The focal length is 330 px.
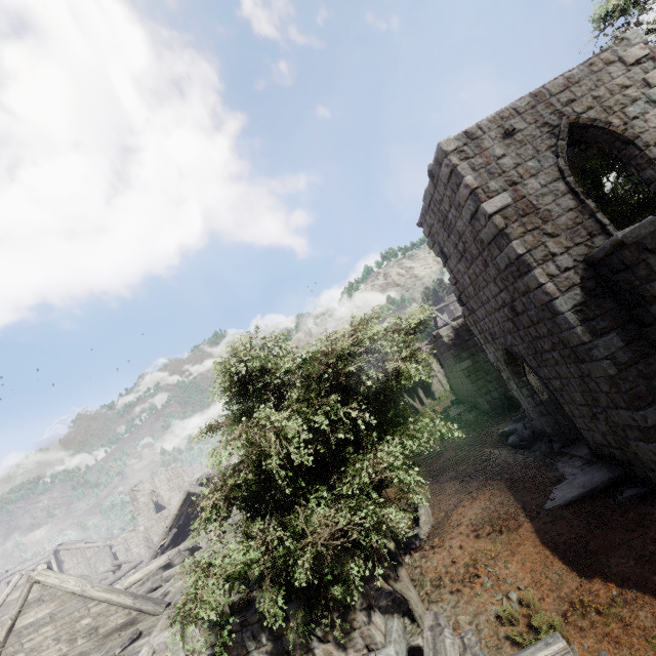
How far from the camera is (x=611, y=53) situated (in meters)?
8.66

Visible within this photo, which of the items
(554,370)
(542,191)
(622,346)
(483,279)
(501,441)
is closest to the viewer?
(622,346)

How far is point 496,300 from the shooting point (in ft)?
34.0

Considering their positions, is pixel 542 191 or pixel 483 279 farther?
pixel 483 279

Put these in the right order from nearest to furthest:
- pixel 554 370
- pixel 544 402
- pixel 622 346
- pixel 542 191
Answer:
pixel 622 346 → pixel 542 191 → pixel 554 370 → pixel 544 402

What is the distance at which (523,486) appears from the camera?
33.1 ft

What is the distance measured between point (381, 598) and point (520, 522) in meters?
4.26

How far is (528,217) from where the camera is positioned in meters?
8.17

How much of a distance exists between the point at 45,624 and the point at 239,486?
12468 mm

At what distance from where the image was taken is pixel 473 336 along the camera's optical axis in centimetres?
1816

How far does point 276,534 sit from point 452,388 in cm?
1947

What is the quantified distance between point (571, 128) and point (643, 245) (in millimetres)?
4235

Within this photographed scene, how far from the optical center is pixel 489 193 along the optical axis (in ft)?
27.6

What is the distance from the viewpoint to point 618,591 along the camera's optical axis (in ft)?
20.4

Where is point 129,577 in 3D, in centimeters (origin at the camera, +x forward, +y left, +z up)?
(1750, 1058, -1332)

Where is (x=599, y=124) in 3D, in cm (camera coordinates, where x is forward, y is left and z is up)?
(832, -688, 516)

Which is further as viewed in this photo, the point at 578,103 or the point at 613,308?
the point at 578,103

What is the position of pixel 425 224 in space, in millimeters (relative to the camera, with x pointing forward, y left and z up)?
(12258, -3658, 3850)

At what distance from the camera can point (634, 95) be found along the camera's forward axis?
8.37 meters

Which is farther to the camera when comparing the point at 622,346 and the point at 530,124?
the point at 530,124

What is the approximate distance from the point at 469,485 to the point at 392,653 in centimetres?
674

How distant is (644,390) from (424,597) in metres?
6.90

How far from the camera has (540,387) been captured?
11672 millimetres
